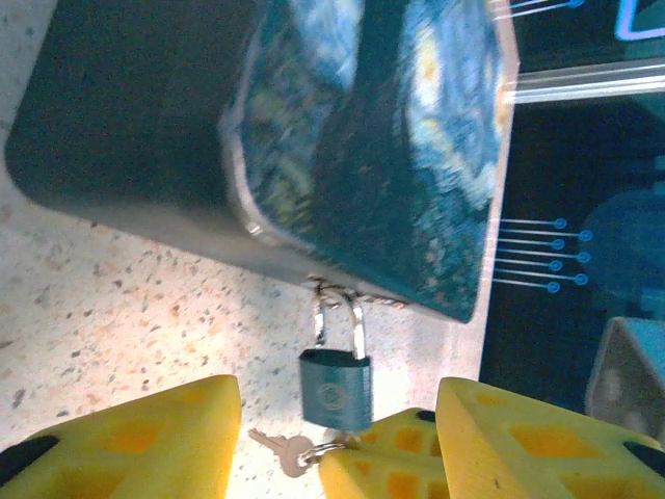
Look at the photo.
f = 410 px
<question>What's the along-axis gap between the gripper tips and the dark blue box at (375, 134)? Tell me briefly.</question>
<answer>About 0.022 meters.</answer>
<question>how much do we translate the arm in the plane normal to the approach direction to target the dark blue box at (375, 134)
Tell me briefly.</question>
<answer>Jog 0.008 meters right and 0.055 meters up.</answer>
